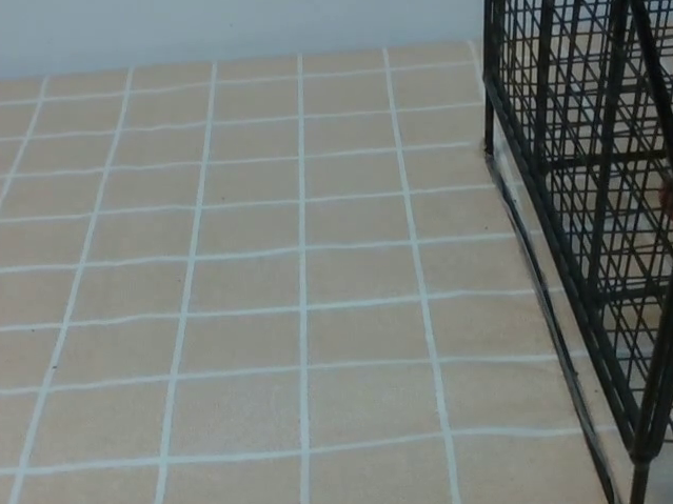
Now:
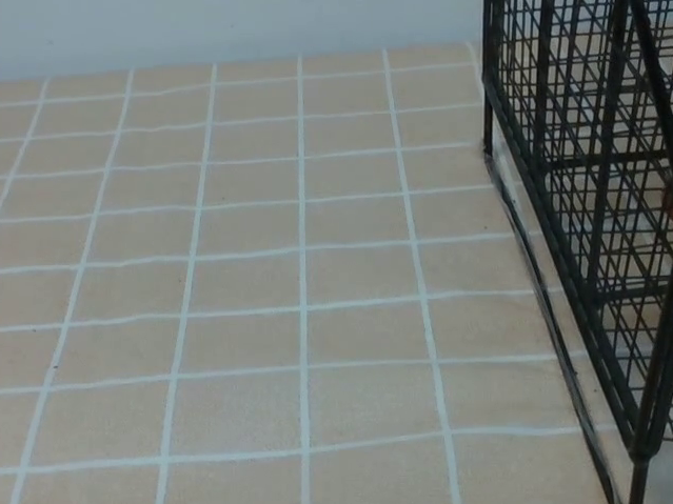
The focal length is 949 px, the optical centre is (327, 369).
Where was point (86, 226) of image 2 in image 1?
[86, 226]
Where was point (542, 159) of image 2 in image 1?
[543, 158]
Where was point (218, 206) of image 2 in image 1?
[218, 206]
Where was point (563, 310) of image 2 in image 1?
[564, 310]
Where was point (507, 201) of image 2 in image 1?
[508, 200]
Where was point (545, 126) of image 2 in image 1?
[545, 126]
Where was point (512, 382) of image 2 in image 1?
[512, 383]
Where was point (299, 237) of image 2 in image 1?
[299, 237]
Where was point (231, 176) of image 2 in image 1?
[230, 175]
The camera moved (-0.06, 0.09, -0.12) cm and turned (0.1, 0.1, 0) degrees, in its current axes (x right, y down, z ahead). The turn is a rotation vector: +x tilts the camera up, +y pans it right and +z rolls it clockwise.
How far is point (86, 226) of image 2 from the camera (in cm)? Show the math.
Match in image 1: (86, 226)
Lens distortion: small
Without the rotation = (86, 226) rotated by (-0.1, -0.1, 0) degrees = (84, 228)
Disparity in x = 84 - 86 = -2 px, too small to triangulate
Depth by eye ~ 43.5 cm
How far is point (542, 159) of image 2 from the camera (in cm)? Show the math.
Match in image 1: (543, 158)
Lens distortion: small
Without the rotation = (543, 158) rotated by (-0.1, -0.1, 0) degrees = (541, 160)
Disparity in x = 541 - 542 = -1 px, too small to triangulate
Depth by eye ~ 35.1 cm
